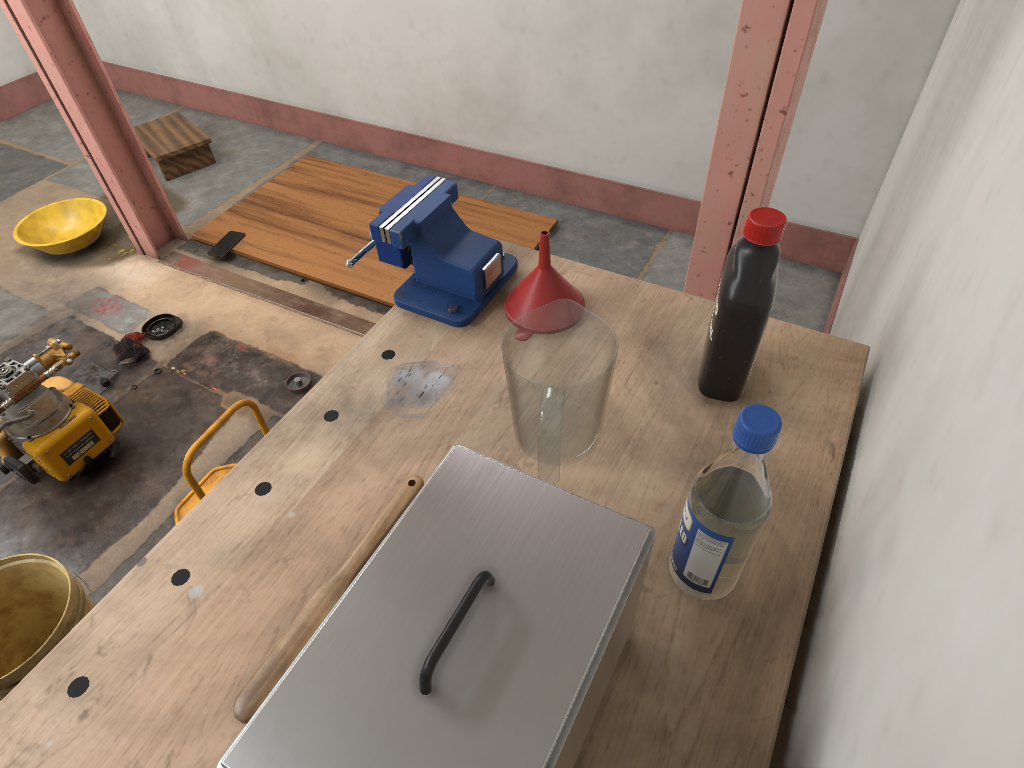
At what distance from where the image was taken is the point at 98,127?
2.234 metres

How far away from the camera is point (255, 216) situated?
2.679m

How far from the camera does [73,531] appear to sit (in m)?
1.717

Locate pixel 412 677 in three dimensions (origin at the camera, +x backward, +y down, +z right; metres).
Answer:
(-0.403, 0.184, -0.062)

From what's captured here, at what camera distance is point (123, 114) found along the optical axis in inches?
88.17

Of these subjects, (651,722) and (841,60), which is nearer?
(651,722)

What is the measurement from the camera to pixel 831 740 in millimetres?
432

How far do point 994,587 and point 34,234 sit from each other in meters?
3.237

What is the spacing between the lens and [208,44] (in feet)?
10.235

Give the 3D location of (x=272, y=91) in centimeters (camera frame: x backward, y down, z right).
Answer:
(-312.2, -141.8, -116.1)

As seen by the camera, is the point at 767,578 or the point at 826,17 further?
the point at 826,17

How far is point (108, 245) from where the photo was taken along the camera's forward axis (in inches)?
103.41

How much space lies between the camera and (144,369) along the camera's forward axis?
6.978ft

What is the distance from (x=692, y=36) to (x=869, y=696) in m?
2.142

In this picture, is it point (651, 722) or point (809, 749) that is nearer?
point (809, 749)

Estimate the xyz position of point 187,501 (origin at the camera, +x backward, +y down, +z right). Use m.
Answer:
(-1.764, 0.322, -0.888)

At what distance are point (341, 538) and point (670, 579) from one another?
34.1 cm

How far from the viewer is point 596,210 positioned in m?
2.665

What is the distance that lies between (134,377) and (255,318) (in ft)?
1.397

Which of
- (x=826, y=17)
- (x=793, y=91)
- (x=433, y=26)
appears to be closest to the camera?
(x=793, y=91)

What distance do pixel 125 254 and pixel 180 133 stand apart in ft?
2.510

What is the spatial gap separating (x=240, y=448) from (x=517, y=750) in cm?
171.2

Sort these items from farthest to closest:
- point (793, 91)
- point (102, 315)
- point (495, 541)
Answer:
point (102, 315), point (793, 91), point (495, 541)
